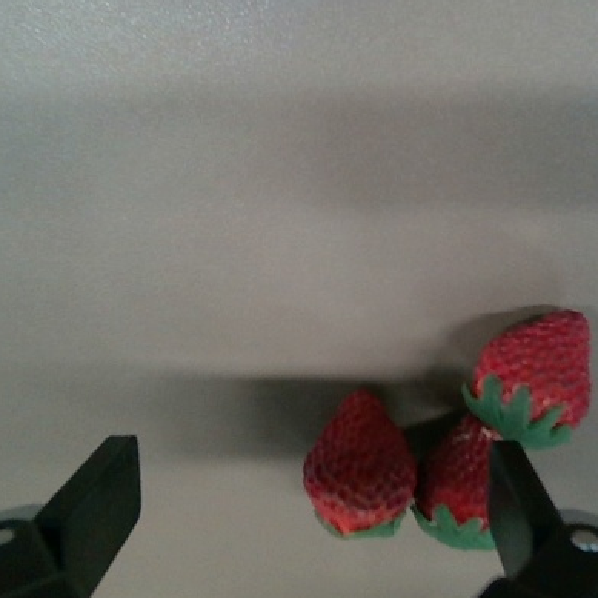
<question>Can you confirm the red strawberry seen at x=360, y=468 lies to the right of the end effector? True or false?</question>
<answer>True</answer>
